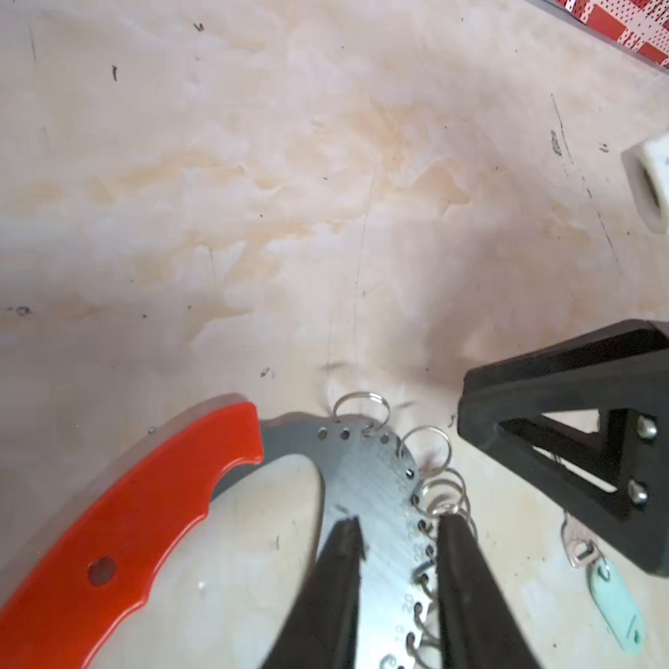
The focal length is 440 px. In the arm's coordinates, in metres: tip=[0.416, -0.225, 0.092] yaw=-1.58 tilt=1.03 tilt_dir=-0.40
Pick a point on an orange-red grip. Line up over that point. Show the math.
Orange-red grip: at (88, 584)
Going straight down, the gripper lands at: (274, 537)
Gap right in the image ≈ -0.053 m
Gap up in the image ≈ -0.009 m
Image right, in the arm's axes = (cos(yaw), sin(yaw)) = (cos(-1.58), sin(-1.58)) = (-0.009, -1.000)
Image up, in the arm's axes = (-sin(yaw), cos(yaw)) = (1.000, -0.009)
Move = gap right · image right + gap up · image up = -0.053 · (-0.009, -1.000) + (-0.009) · (1.000, -0.009) = (-0.009, 0.053) m
Target = tip + move = (0.416, -0.225) + (-0.009, 0.053) = (0.407, -0.172) m
Length of the move = √((-0.009)² + 0.053²) = 0.054 m
Lined up to begin with (within 0.02 m)? 0.054 ≥ 0.02, so no
